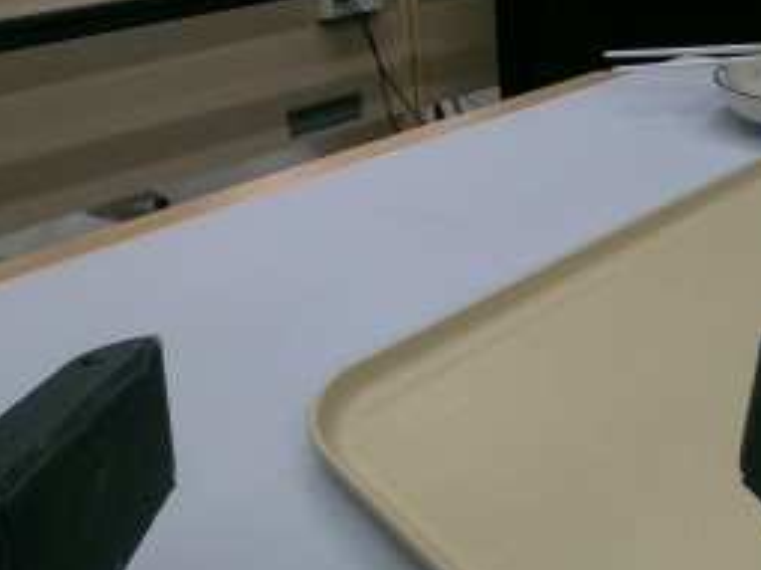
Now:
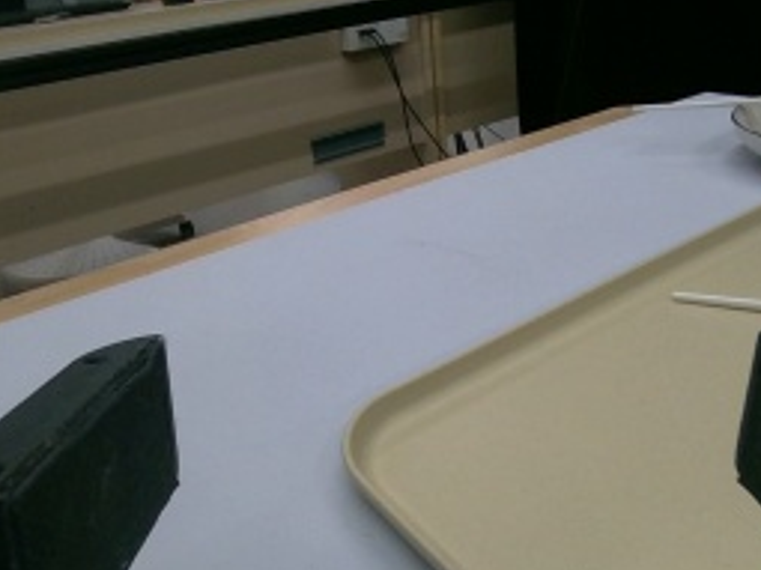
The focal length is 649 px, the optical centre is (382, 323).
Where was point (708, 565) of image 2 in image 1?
[694, 537]
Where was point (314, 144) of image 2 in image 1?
[290, 116]
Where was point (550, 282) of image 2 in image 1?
[529, 247]
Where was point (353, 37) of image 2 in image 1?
[328, 4]
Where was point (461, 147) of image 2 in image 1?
[439, 116]
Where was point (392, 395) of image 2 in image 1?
[363, 366]
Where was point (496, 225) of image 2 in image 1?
[474, 190]
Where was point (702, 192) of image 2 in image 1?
[685, 154]
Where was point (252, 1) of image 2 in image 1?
out of view
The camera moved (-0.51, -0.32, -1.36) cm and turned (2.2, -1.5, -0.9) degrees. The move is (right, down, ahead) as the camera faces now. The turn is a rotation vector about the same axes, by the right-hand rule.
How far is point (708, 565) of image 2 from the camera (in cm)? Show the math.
Match in image 1: (694, 537)
Lens distortion: small
Corrected for the turn = (694, 537) rotated by (-2.2, 1.5, 0.9) degrees = (716, 573)
Disparity in x = 716 - 708 = 8 px, too small to triangulate
Depth ~ 18.2 cm
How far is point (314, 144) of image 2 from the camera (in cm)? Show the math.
Match in image 1: (290, 116)
Lens distortion: small
Corrected for the turn = (290, 116) rotated by (-2.2, 1.5, 0.9) degrees = (311, 143)
Disparity in x = 311 - 314 = -3 px, too small to triangulate
Depth ~ 146.6 cm
